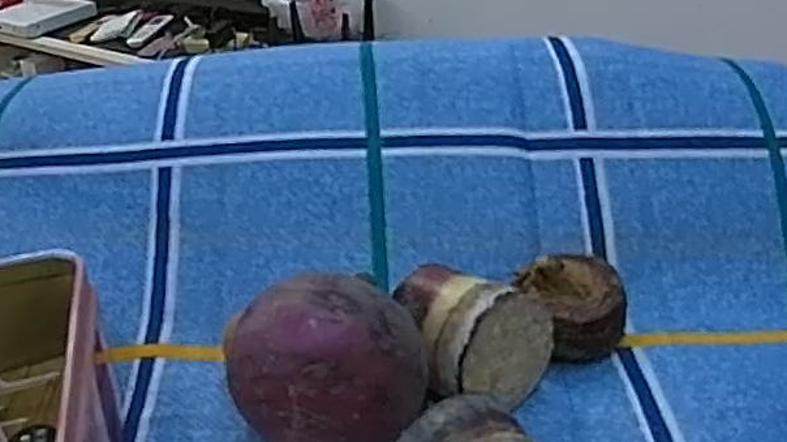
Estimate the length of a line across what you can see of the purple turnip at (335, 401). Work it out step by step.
Physical span ≈ 4.5 cm
Edge pixels: (261, 435), (423, 363)
Span in pixels = √((423 − 261)² + (435 − 363)²) = 177 px
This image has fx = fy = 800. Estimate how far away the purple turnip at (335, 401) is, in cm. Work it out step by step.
Distance = focal length × physical span ÷ span in pixels = 800 × 4.5 ÷ 177 = 20.3 cm
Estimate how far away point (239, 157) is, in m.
0.299
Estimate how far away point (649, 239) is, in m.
0.266
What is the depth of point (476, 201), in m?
0.279
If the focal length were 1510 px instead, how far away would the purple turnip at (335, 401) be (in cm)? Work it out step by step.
Distance = focal length × physical span ÷ span in pixels = 1510 × 4.5 ÷ 177 = 38.4 cm
